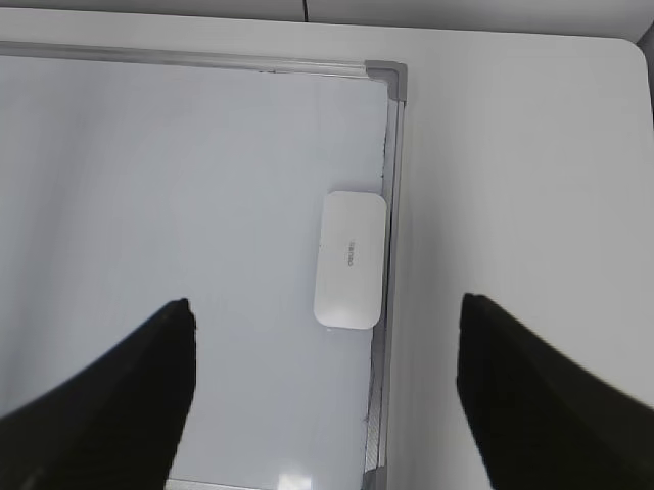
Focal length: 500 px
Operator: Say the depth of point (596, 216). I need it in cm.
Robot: 50.2 centimetres.
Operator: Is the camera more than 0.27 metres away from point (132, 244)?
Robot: Yes.
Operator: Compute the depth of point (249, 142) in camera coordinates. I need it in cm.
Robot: 53.9 centimetres.
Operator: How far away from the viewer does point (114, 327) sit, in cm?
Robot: 48.5 centimetres.
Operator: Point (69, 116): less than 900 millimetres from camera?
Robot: Yes.
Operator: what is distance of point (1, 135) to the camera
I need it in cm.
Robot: 55.4 centimetres.
